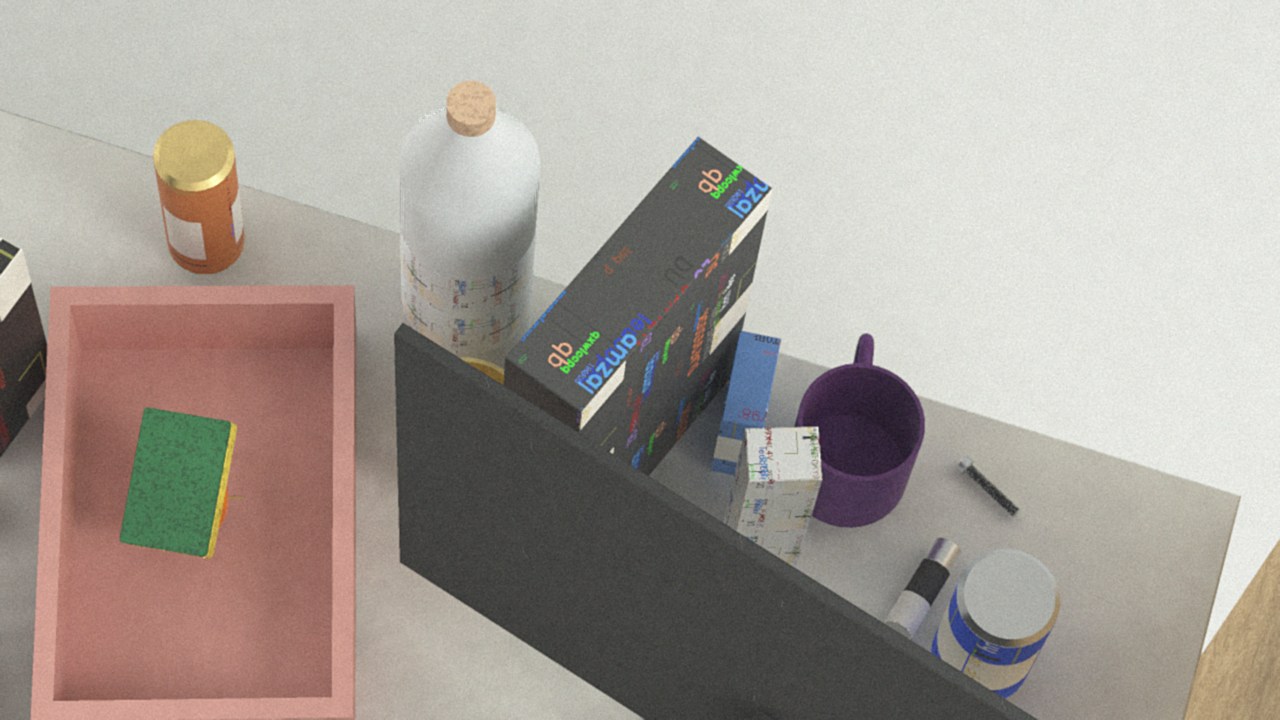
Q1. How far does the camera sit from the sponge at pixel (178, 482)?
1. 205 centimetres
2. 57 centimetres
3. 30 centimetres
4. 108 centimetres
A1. 1

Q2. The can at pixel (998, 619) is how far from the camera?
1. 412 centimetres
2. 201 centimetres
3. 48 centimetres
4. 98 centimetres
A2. 2

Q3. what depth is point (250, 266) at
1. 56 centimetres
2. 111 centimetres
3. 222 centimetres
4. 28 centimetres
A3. 3

